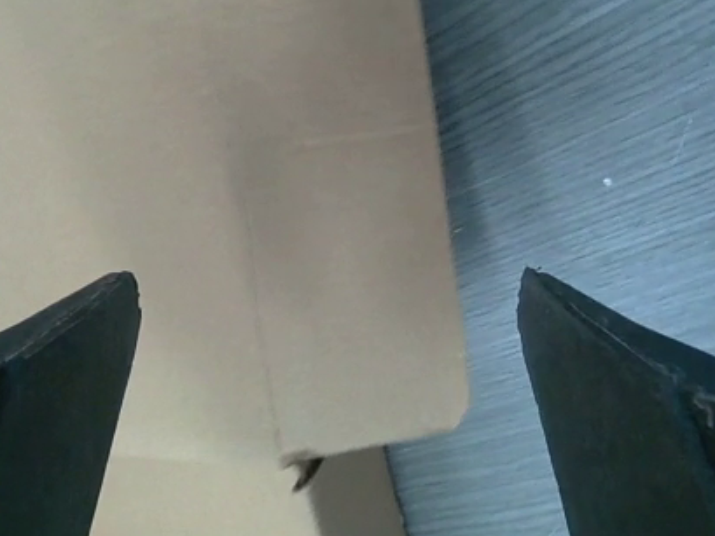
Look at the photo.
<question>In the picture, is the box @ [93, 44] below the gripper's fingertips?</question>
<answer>no</answer>
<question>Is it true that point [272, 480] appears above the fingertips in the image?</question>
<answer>no</answer>
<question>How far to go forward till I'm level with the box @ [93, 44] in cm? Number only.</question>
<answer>9</answer>
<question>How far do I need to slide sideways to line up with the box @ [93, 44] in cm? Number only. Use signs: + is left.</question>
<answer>7</answer>
